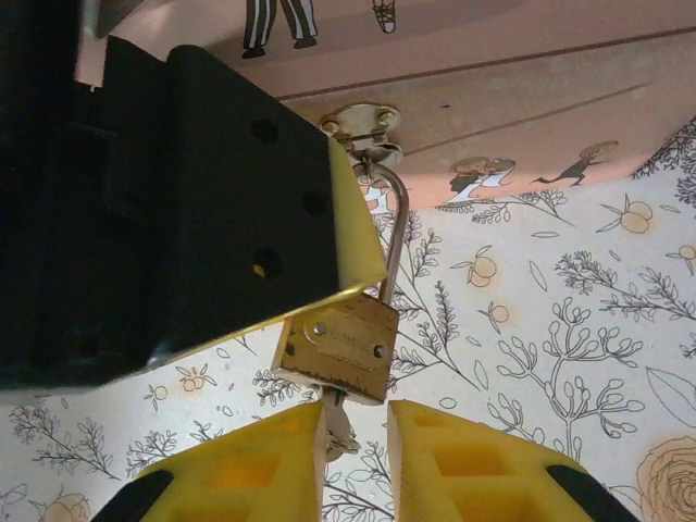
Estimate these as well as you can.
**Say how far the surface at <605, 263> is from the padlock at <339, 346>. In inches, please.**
5.1 inches

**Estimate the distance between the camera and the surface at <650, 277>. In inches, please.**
6.7 inches

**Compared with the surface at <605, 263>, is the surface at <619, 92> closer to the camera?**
yes

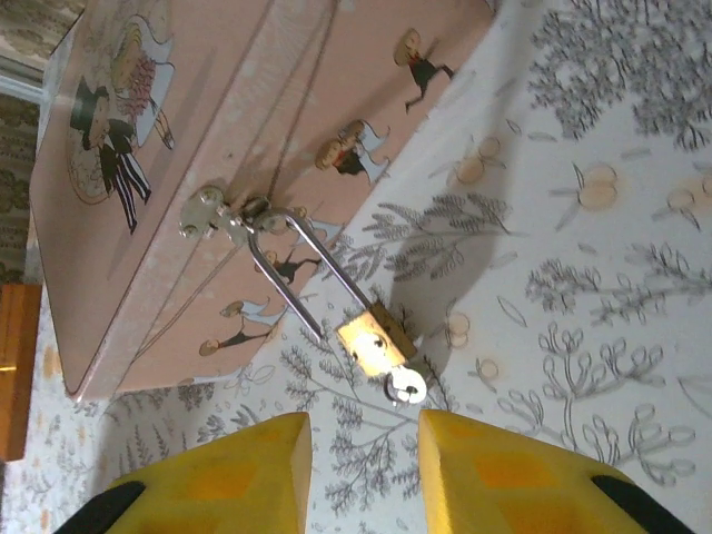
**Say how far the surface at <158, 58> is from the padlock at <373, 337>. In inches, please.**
5.5 inches

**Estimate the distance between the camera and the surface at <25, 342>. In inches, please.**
20.9 inches

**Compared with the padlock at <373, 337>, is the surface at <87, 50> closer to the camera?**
no

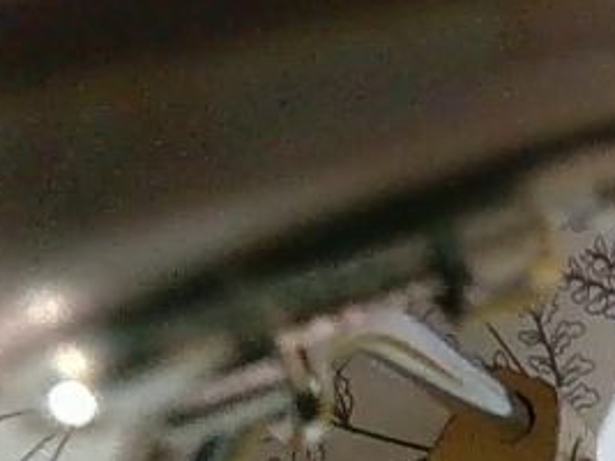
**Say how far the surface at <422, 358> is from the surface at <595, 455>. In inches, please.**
2.0 inches

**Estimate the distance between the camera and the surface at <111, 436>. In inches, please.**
3.8 inches

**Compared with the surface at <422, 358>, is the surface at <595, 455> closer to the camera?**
no

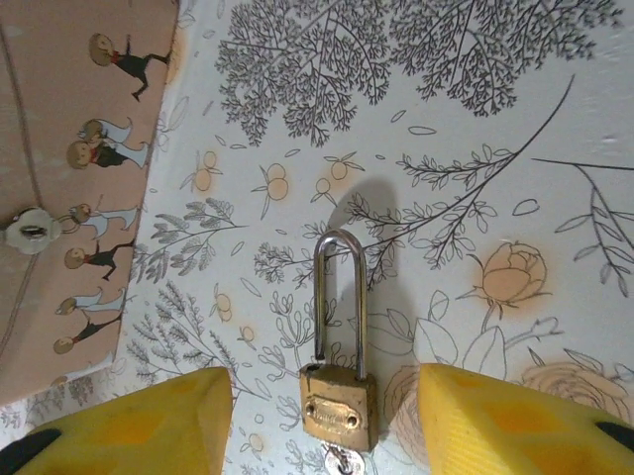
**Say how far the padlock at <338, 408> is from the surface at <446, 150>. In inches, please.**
3.8 inches

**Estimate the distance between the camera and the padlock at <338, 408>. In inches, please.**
5.5 inches

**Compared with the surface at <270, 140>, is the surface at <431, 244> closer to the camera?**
yes

